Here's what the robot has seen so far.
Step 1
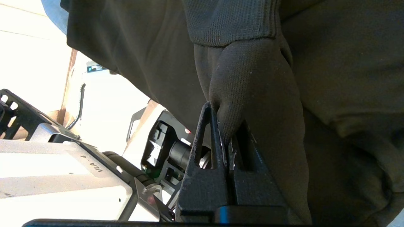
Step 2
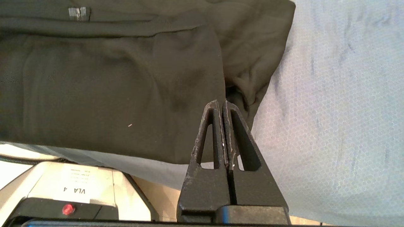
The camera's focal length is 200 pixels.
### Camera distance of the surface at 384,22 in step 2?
Around 32 centimetres

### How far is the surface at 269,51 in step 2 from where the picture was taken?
Around 29 centimetres

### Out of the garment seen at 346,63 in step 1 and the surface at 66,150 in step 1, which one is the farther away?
The surface at 66,150 in step 1

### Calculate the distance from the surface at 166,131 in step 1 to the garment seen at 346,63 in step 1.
Around 69 centimetres

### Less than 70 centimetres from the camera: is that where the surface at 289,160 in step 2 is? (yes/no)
Yes

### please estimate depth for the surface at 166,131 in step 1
Around 81 centimetres

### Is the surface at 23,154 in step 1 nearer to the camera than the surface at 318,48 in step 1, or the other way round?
The surface at 318,48 in step 1

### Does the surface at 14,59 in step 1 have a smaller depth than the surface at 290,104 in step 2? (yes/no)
No

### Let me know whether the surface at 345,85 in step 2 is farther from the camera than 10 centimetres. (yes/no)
Yes

